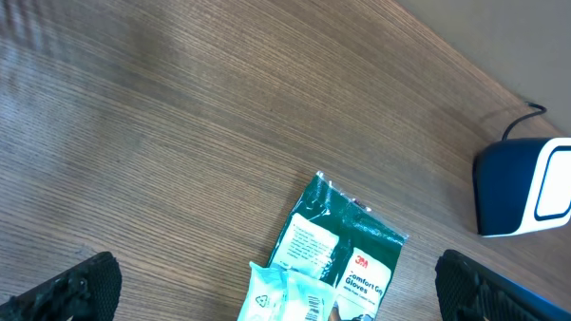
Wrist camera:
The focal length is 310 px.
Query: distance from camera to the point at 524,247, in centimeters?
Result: 42.6 centimeters
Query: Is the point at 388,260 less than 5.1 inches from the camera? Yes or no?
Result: no
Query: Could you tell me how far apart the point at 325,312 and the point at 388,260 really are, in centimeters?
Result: 9.5 centimeters
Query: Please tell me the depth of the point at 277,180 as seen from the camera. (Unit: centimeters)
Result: 29.3 centimeters
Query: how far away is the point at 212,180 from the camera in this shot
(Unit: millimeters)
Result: 269 millimeters
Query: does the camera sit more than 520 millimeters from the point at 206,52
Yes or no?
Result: no
